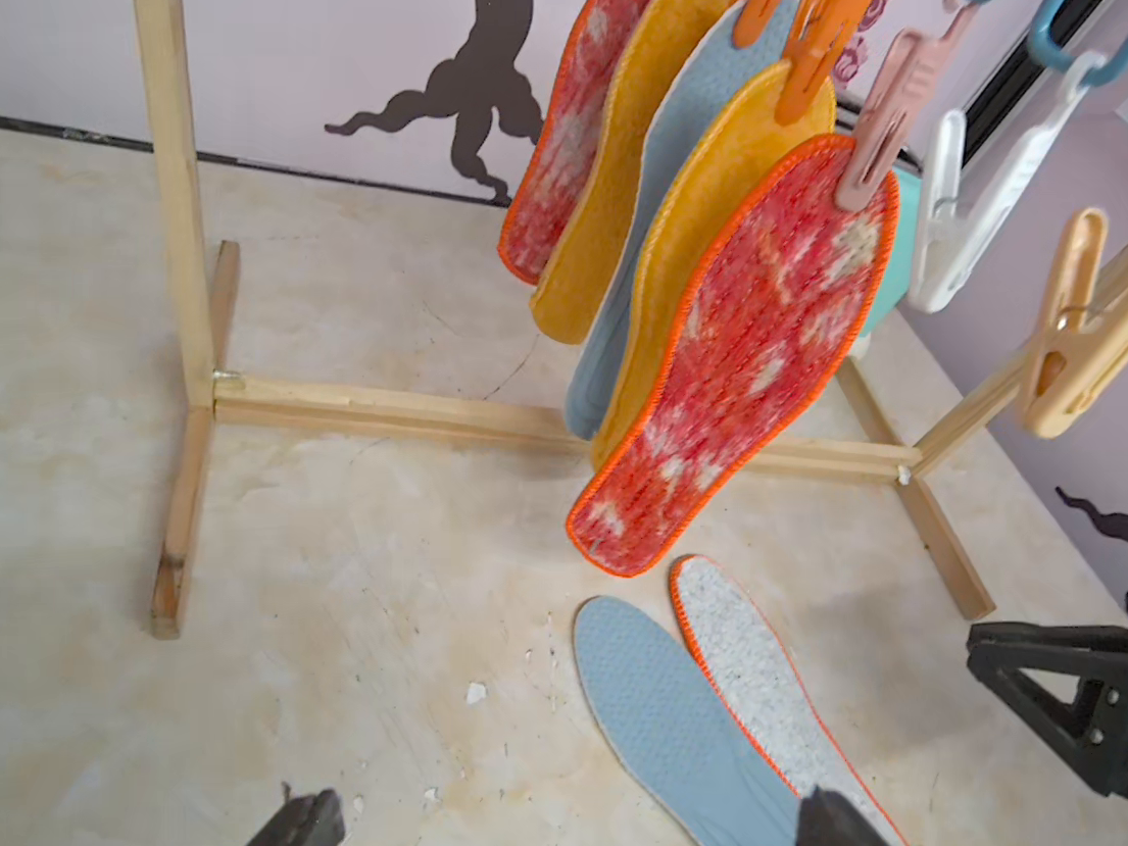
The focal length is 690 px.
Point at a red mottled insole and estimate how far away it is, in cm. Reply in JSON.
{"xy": [790, 270], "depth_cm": 27.9}
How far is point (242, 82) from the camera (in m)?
0.563
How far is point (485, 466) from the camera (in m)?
0.481
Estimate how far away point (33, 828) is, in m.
0.283
